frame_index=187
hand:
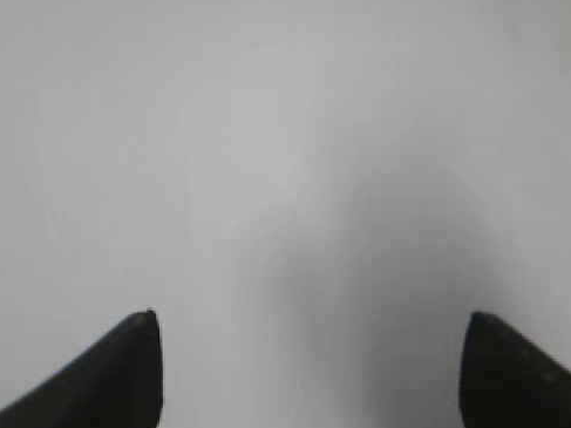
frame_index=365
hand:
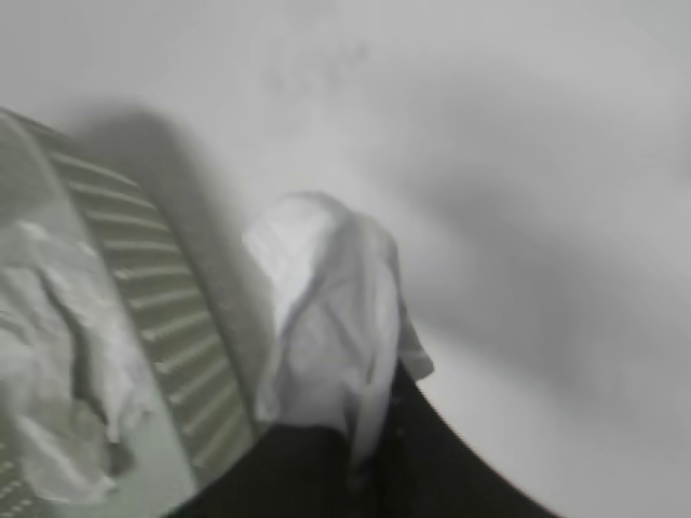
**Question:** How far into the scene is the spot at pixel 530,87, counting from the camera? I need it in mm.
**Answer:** 247 millimeters.

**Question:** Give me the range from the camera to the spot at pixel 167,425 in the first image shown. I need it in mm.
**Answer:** 313 millimeters.

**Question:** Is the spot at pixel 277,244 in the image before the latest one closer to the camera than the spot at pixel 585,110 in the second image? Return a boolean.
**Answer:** False

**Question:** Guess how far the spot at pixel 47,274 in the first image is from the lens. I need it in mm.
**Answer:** 315 millimeters.

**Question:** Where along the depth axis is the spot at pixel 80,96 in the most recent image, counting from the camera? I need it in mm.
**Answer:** 270 millimeters.

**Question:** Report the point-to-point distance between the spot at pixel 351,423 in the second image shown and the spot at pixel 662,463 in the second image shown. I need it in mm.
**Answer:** 226 millimeters.

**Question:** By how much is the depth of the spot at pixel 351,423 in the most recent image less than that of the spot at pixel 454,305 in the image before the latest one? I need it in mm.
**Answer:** 215 millimeters.

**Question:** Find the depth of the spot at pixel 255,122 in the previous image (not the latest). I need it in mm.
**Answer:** 306 millimeters.

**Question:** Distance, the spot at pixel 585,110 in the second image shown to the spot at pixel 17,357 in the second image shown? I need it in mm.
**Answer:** 298 millimeters.

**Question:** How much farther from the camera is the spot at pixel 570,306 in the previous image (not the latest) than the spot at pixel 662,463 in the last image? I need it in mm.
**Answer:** 53 millimeters.

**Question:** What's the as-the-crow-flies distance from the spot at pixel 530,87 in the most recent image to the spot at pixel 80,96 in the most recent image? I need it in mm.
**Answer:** 220 millimeters.

